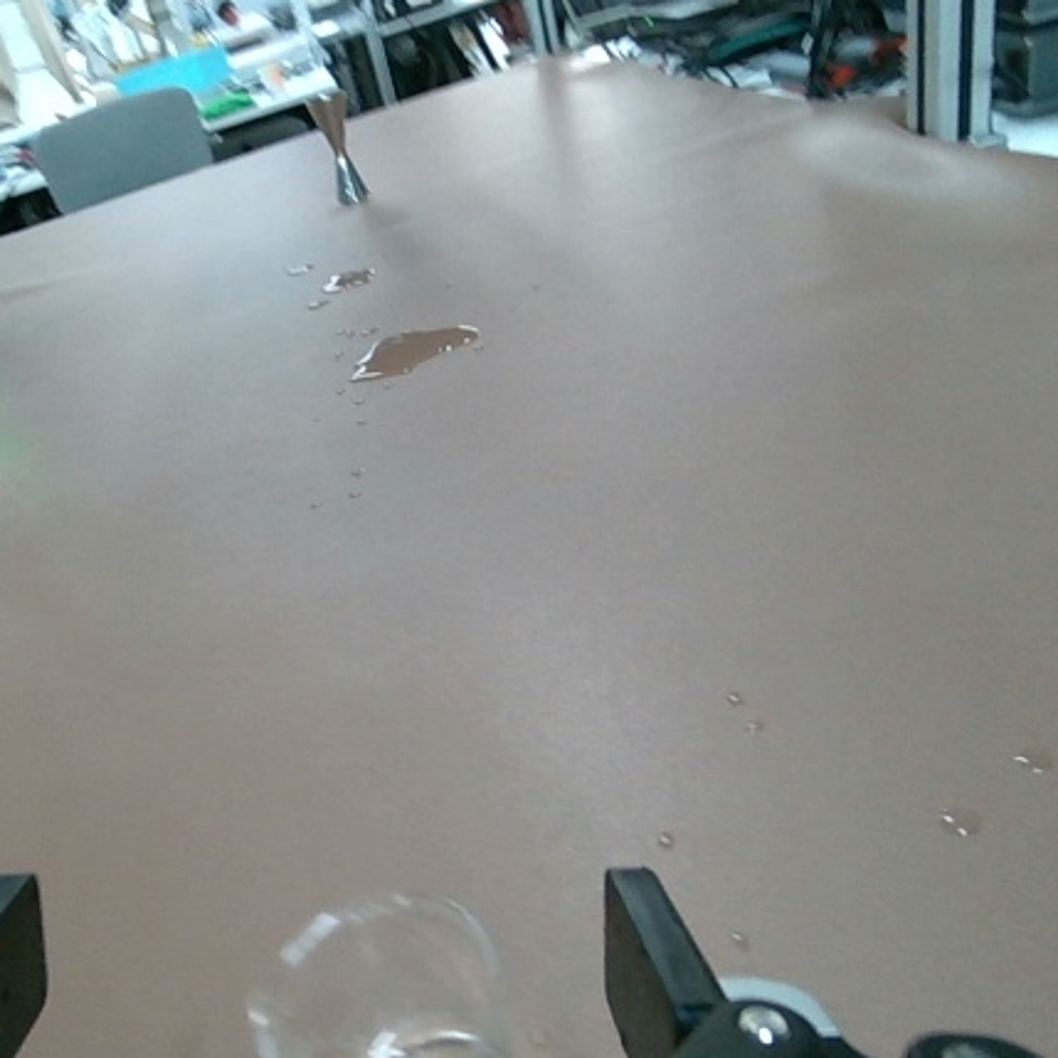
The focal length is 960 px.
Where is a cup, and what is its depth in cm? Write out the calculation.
Location: (376, 1012)
Endpoints: (250, 1007), (504, 1007)
Apparent span = 504 - 250 = 254 px
Actual span ~ 7.0 cm
Distance from the camera = focal length * actual span / apparent span = 960 * 7.0 / 254 = 26.5 cm
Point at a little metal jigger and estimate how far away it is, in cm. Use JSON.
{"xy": [326, 109], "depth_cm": 111.5}
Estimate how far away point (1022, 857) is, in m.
0.24
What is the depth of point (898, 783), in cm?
26.4
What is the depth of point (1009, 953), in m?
0.22
